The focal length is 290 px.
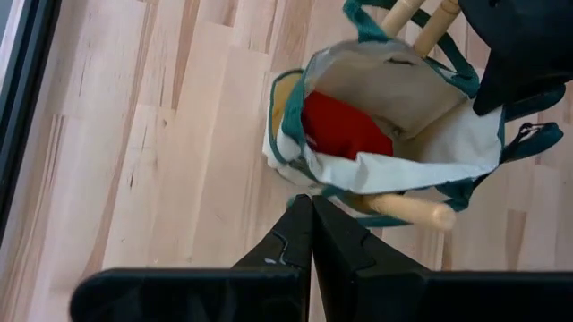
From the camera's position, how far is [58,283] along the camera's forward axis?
0.294 m

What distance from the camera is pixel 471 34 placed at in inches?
15.97

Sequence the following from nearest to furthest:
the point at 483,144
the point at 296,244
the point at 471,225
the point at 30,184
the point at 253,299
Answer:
the point at 253,299 < the point at 296,244 < the point at 483,144 < the point at 30,184 < the point at 471,225

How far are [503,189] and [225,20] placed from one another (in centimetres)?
43.0

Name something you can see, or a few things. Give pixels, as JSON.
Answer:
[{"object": "red glove", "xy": [345, 125]}]

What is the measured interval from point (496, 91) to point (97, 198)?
389 mm

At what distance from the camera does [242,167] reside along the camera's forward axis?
0.336 m

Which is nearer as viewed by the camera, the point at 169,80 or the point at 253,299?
the point at 253,299

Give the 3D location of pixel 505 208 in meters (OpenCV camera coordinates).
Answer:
(0.299, 0.062, 0.395)

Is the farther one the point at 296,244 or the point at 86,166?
the point at 86,166

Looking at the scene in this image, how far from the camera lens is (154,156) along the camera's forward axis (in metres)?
0.320

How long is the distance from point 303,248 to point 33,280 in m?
0.358

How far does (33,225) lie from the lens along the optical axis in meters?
0.294

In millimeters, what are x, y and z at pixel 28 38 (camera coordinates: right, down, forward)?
(-262, -126, 290)

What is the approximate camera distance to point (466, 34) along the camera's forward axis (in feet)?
1.326

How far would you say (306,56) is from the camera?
0.360m

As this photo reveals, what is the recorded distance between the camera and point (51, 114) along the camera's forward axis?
30.4cm

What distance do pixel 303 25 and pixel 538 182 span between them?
39.5 centimetres
